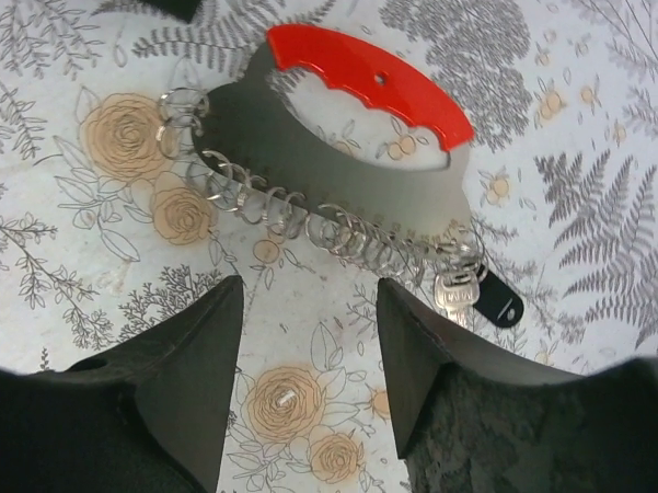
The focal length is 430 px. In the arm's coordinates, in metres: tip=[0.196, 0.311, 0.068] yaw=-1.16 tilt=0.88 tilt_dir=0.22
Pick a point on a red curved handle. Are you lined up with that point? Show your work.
Red curved handle: pixel (349, 65)
Spot straight below the gripper: (282, 270)
Gap right in the image ≈ 0.031 m
Gap up in the image ≈ 0.100 m
Image right, in the arm's axes = (cos(yaw), sin(yaw)) = (cos(-1.16), sin(-1.16)) = (0.399, -0.917)
Image up, in the arm's axes = (-sin(yaw), cos(yaw)) = (0.917, 0.399)
Move = gap right · image right + gap up · image up = 0.031 · (0.399, -0.917) + 0.100 · (0.917, 0.399) = (0.104, 0.011) m
Target = tip + move = (0.196, 0.311) + (0.104, 0.011) = (0.300, 0.322) m
Distance to move = √(0.104² + 0.011²) = 0.105 m
Lined up (within 0.02 m)? 0.105 ≥ 0.02, so no
